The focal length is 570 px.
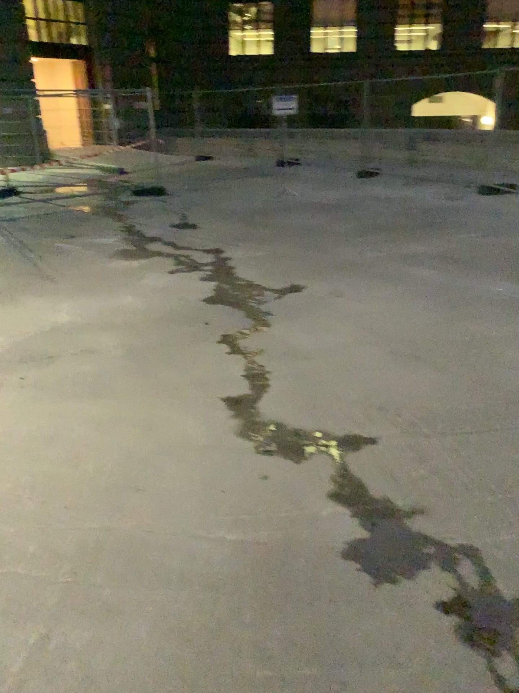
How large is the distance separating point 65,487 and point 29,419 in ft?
2.32

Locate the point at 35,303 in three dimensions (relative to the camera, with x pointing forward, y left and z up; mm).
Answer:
(4855, 1887, 301)

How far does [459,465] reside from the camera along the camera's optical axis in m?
2.52

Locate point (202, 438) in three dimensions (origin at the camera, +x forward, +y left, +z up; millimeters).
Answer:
(2789, 270, -483)

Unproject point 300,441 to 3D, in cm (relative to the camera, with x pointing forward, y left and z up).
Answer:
(275, -20, -49)

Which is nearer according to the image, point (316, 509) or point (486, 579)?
point (486, 579)

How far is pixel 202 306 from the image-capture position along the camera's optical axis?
4762mm

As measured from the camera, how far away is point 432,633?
1712 millimetres

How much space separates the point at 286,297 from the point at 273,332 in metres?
0.92

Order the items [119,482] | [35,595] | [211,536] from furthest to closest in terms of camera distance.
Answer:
[119,482] → [211,536] → [35,595]

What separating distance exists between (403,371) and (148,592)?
6.93 ft

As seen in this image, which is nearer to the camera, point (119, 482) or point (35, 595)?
point (35, 595)

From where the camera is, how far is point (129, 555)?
6.68ft

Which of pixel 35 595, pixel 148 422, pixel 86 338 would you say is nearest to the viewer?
pixel 35 595

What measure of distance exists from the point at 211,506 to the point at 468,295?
11.3ft

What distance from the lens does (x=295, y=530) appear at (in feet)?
7.04

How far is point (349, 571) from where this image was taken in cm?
195

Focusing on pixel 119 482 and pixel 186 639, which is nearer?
pixel 186 639

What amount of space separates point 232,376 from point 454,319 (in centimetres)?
187

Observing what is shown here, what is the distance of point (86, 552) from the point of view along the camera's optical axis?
205 centimetres

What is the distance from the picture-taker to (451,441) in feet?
8.89

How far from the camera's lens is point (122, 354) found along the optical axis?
3.80 metres

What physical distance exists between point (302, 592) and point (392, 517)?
52cm
